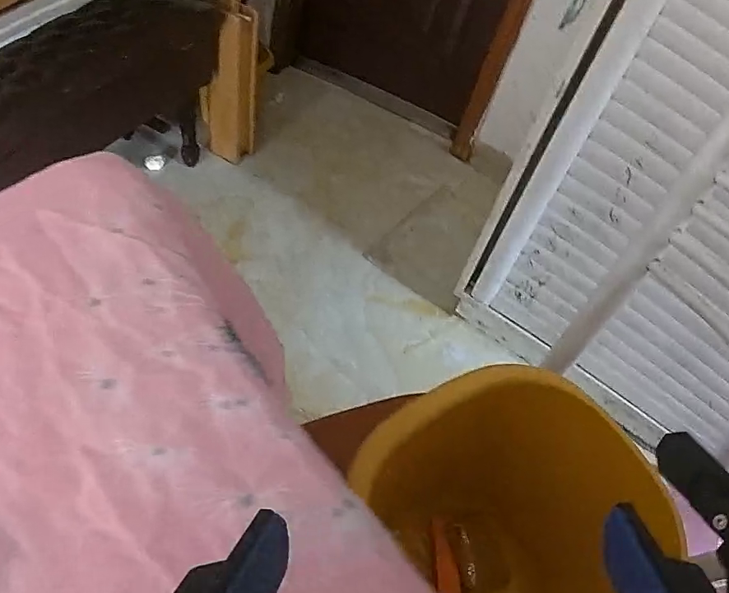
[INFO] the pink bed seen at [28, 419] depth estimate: 6.1 inches.
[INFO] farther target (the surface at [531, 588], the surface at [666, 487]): The surface at [531, 588].
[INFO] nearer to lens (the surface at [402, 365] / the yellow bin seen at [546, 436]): The yellow bin seen at [546, 436].
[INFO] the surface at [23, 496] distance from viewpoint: 5.5 inches.
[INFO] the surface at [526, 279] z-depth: 39.1 inches.
